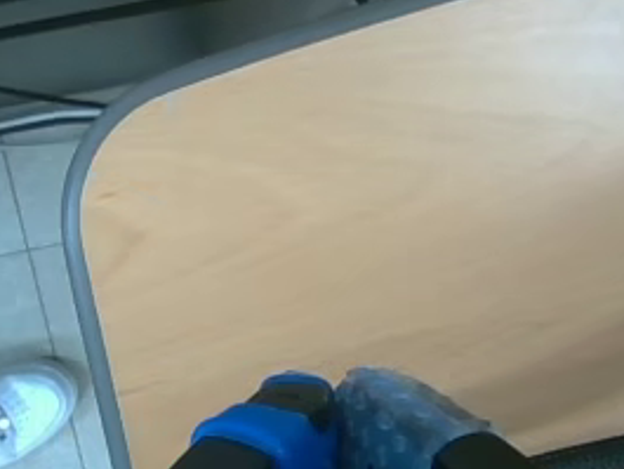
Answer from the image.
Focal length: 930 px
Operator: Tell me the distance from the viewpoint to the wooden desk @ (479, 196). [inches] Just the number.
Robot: 14.0
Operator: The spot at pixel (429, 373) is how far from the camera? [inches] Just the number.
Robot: 14.1
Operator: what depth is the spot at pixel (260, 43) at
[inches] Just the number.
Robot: 13.7
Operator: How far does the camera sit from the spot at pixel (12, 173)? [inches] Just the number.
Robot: 40.9
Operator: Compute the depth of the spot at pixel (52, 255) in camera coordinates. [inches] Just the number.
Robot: 41.2
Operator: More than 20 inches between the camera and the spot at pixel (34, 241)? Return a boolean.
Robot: True
